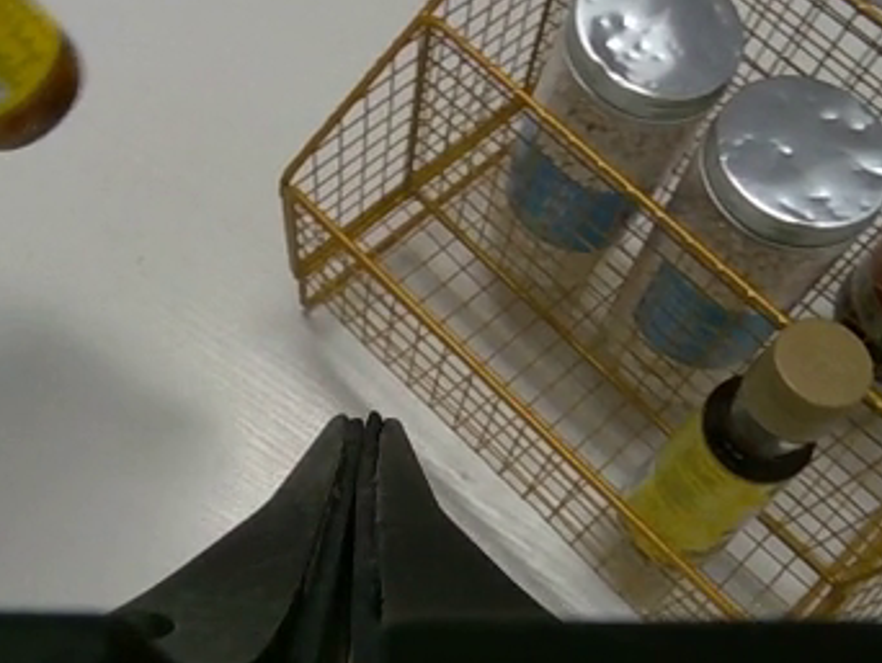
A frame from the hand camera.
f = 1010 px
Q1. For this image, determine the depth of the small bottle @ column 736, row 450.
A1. About 0.314 m

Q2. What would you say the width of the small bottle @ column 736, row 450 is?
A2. About 0.034 m

